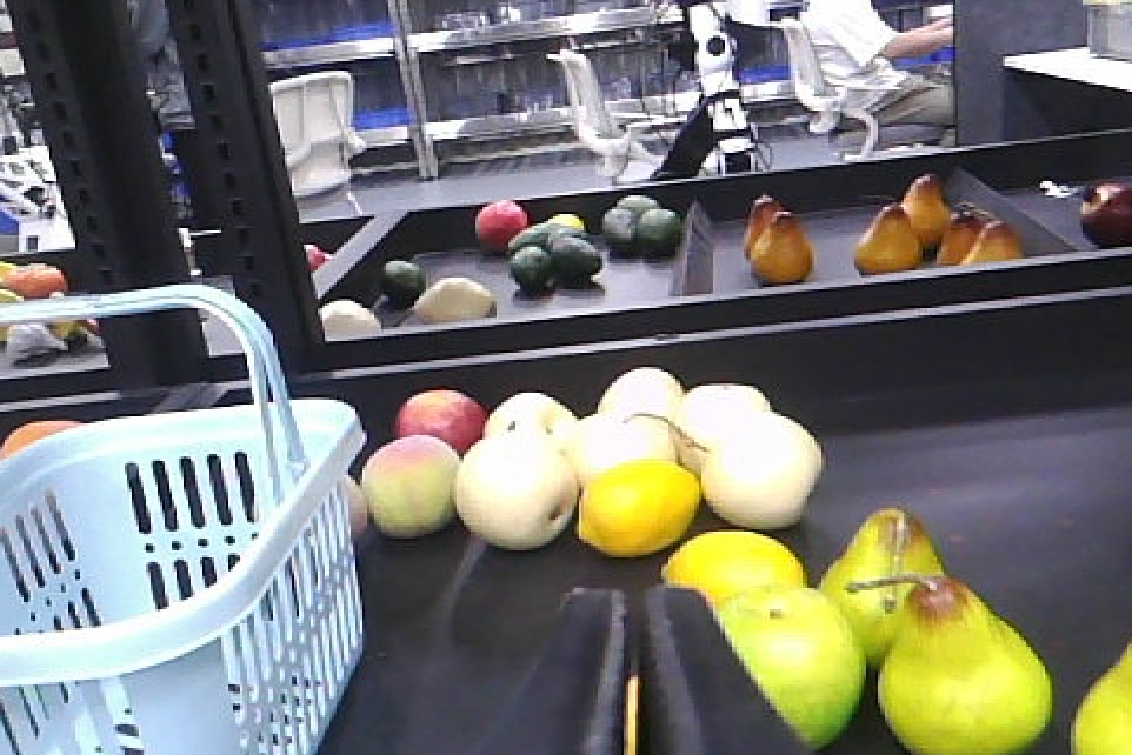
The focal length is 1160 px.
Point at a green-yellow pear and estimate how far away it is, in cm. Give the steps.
Pixel: (968, 692)
Opposite edges: (900, 738), (1011, 627)
Span in pixels = sqrt((1011 - 900)^2 + (738 - 627)^2) = 157 px
Actual span: about 7.2 cm
Depth = focal length * actual span / span in pixels = 1160 * 7.2 / 157 = 53.2 cm
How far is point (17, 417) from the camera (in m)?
1.074
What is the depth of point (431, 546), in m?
0.849
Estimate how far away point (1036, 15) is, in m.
3.146
